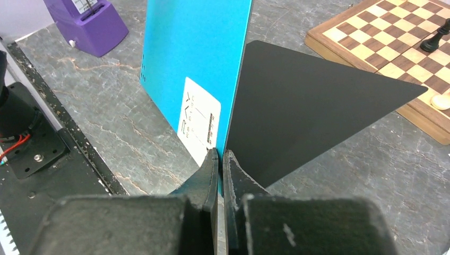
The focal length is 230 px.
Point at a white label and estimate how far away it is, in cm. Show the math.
Location: (200, 106)
Endpoints: (193, 158), (204, 88)
Apparent size = sqrt((204 - 193)^2 + (158 - 88)^2) = 71 px
True size: about 5.5 cm
Depth = focal length * true size / apparent size = 230 * 5.5 / 71 = 17.8 cm
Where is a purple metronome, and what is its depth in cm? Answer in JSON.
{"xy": [89, 23], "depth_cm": 41.0}
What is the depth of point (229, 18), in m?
0.134
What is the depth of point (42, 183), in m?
0.316
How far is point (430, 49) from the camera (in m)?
0.391
